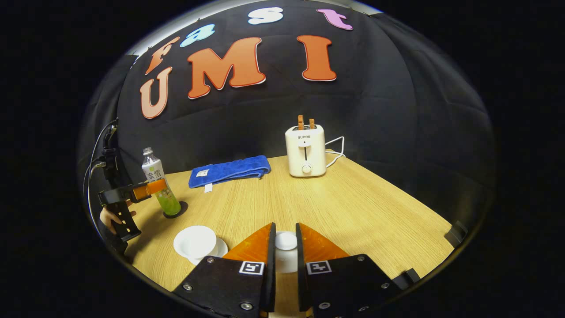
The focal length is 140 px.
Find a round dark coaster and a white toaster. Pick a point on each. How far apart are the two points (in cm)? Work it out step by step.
Round dark coaster: pixel (183, 203), depth ≈ 35.5 cm
White toaster: pixel (305, 139), depth ≈ 41.3 cm
Difference in the image plane ≈ 45.0 cm
Depth difference = 41.3 - 35.5 = 5.8 cm
Distance = √(difference in the image plane² + depth difference²) = √(45.0² + 5.8²) = 45.4 cm
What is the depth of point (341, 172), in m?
0.46
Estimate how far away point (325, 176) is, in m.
0.45
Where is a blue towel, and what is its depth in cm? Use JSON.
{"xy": [252, 167], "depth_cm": 54.4}
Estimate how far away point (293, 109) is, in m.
0.58
